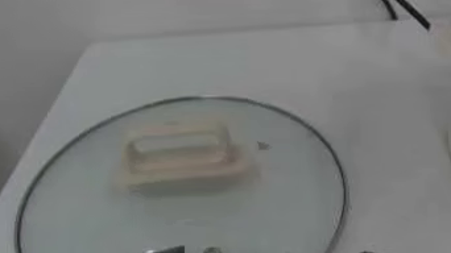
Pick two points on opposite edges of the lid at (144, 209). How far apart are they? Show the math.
Actual size ≈ 28.3 cm
Edges: (16, 229), (344, 179)
Size in the image = √((344 − 16)² + (229 − 179)²) = 332 px
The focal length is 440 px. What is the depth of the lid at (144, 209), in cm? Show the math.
Depth = focal length × actual size / size in the image = 440 × 28.3 / 332 = 37.5 cm
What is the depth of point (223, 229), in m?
0.345
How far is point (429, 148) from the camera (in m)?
0.414
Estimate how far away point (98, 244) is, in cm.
34.2
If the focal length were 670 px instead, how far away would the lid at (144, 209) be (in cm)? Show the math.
Depth = focal length × actual size / size in the image = 670 × 28.3 / 332 = 57.1 cm
